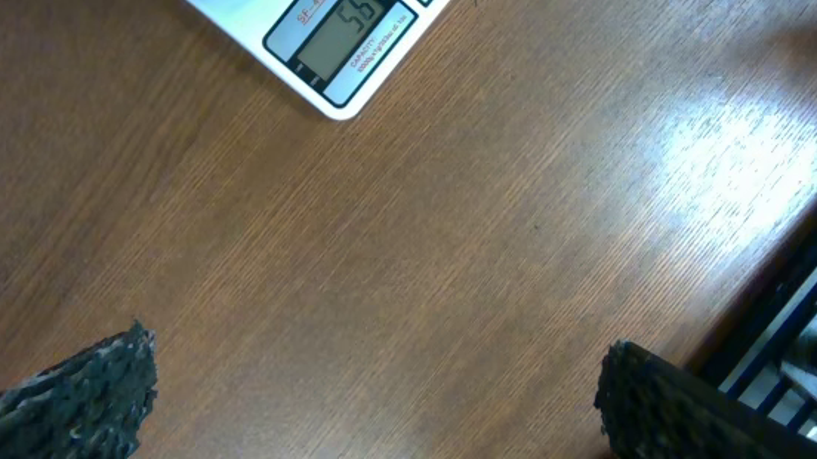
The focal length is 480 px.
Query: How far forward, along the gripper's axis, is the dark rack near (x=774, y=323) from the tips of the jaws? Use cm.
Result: 14.4
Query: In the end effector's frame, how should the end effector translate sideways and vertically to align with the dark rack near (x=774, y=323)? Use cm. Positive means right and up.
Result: (22.6, -11.7)
